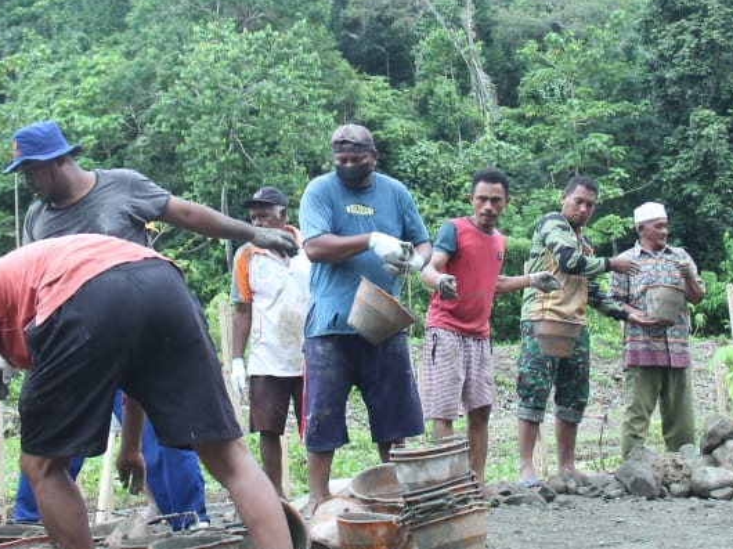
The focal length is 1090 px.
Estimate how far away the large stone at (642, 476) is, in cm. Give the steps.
Opposite edges: (641, 447), (641, 498)
True size ≈ 29.3 cm
Size in the image = 498 - 447 = 51 px
Distance = focal length * true size / size in the image = 1090 * 29.3 / 51 = 626.2 cm
